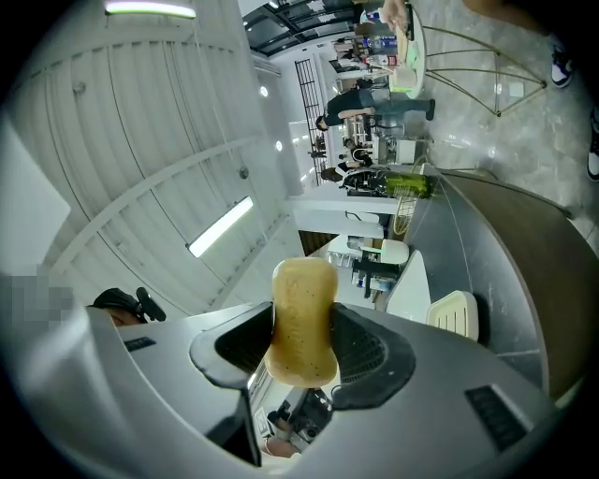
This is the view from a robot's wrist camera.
3D distance between the spot at pixel 309,215 and the spot at pixel 314,243 (feet)	4.8
farthest of the spot at pixel 195,305 and the spot at pixel 417,263	spot at pixel 195,305
depth to the spot at pixel 314,243 (feet)	16.0
depth difference (the spot at pixel 309,215 farther than the spot at pixel 194,161) (feet)	7.6
measured depth of the spot at pixel 265,212 (feet)	9.7
